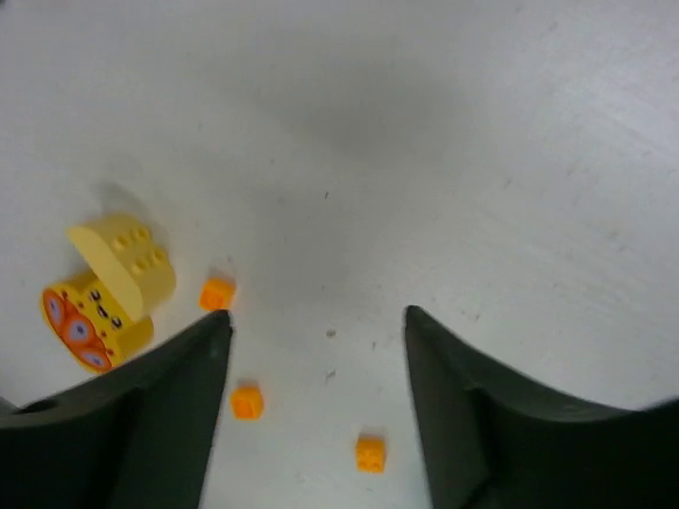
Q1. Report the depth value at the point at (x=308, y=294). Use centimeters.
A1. About 25.3cm.

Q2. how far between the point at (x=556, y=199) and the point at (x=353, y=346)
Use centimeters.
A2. About 12.7cm.

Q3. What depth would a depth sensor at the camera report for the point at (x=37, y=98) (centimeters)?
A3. About 25.9cm.

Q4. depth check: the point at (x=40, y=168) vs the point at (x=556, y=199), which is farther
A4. The point at (x=40, y=168).

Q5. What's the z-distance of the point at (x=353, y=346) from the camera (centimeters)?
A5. About 25.6cm.

